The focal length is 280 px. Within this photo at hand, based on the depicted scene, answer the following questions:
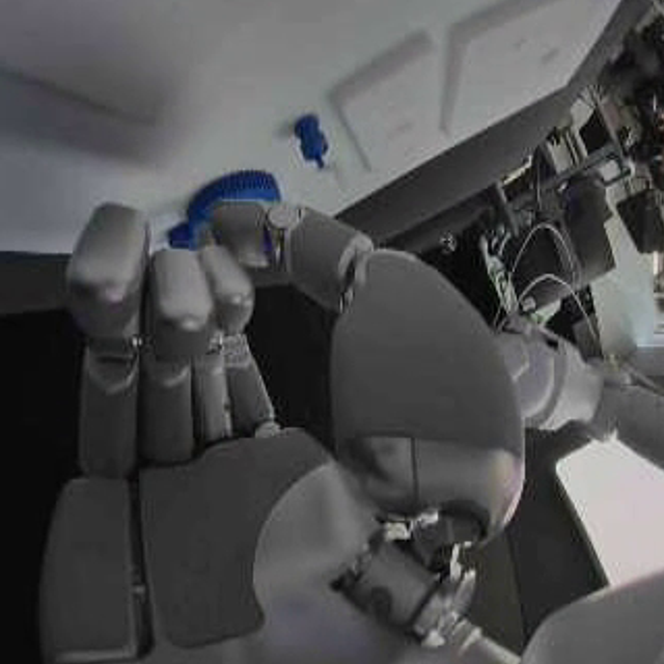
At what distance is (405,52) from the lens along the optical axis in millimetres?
96

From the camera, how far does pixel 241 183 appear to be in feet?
0.441

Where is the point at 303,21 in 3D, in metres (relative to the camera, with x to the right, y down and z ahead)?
(-0.006, -0.079, 0.066)

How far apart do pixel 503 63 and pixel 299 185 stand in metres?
0.154

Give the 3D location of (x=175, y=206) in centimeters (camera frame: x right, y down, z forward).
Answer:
(-9.0, -5.7, 13.6)

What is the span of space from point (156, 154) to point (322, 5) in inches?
3.27

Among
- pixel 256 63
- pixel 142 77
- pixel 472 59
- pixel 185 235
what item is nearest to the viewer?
pixel 142 77

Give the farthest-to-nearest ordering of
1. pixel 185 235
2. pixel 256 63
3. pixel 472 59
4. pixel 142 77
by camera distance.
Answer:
pixel 185 235 → pixel 472 59 → pixel 256 63 → pixel 142 77

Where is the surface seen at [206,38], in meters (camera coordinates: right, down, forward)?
(-0.034, -0.067, 0.055)

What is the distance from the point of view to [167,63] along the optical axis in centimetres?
5.5

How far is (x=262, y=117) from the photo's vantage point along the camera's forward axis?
10.4 cm

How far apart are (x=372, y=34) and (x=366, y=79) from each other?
2.1cm

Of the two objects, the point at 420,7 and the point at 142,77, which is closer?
the point at 142,77

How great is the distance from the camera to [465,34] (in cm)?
9.4

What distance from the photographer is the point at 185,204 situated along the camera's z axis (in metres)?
0.140

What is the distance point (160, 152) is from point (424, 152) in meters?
0.212

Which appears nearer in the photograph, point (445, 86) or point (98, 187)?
point (98, 187)

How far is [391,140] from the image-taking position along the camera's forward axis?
16.2 centimetres

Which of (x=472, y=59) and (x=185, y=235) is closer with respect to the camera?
(x=472, y=59)

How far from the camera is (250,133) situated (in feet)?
0.364

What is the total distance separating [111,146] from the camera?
73mm

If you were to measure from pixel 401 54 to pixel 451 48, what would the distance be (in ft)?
0.105

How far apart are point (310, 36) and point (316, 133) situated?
1.77 inches
